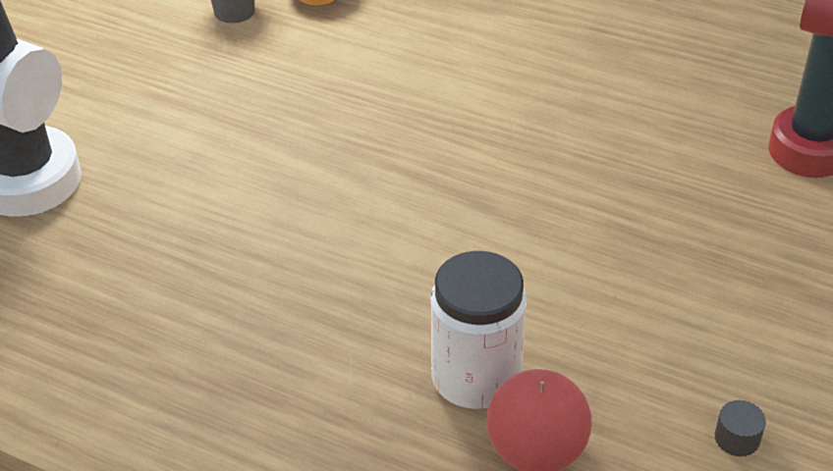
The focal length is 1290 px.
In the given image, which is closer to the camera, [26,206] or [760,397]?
[760,397]

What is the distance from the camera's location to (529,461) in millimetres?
965

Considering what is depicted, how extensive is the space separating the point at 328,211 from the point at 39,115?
0.906ft

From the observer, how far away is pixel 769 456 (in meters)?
1.013

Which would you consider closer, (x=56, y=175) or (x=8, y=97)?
(x=8, y=97)

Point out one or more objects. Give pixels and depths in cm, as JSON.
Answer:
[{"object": "cap", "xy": [740, 428], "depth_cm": 100.0}]

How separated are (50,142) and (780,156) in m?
0.702

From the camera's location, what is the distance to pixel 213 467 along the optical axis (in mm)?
1013

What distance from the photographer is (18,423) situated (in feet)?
3.431

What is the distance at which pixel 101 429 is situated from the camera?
1040 mm

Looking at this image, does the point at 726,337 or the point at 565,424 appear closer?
the point at 565,424

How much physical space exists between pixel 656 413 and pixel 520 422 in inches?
5.71

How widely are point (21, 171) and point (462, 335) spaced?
479mm

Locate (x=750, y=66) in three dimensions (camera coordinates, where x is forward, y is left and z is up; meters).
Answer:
(1.370, -0.355, 0.180)

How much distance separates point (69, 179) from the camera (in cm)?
122.4

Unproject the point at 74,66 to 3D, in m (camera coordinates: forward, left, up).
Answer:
(1.385, 0.367, 0.182)

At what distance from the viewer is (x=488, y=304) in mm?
973

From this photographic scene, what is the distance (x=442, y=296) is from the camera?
3.215ft
